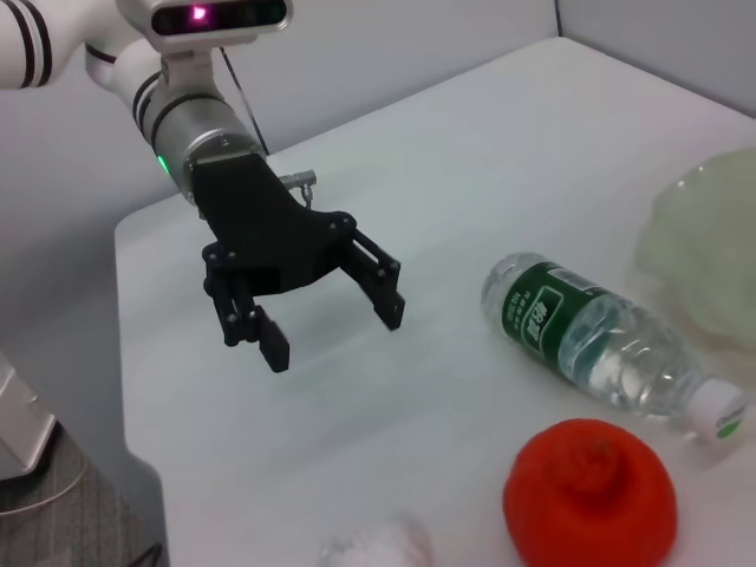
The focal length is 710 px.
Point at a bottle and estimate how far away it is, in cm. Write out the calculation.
Position in the image: (603, 341)
Endpoints: (589, 394), (638, 306)
Apparent size = √((638 − 589)² + (394 − 306)²) = 101 px
True size ≈ 6.0 cm
Distance from the camera = focal length × true size ÷ apparent size = 710 × 6.0 ÷ 101 = 42.2 cm
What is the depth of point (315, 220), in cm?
42.0
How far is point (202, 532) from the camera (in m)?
0.457
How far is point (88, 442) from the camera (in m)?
1.010
